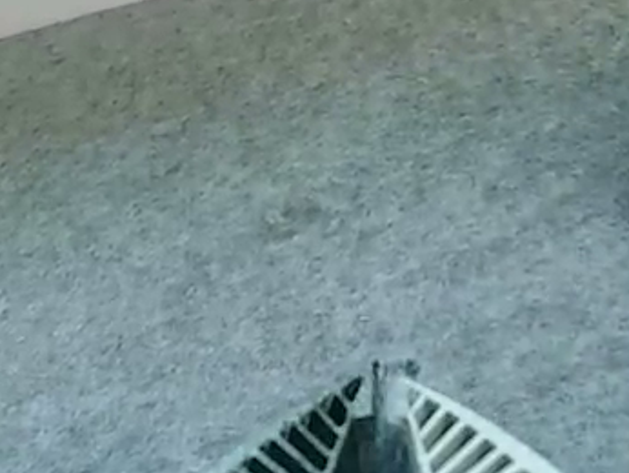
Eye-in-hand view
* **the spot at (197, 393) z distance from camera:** 26 cm
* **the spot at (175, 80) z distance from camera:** 40 cm
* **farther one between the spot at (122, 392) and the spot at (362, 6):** The spot at (362, 6)
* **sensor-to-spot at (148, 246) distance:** 32 cm
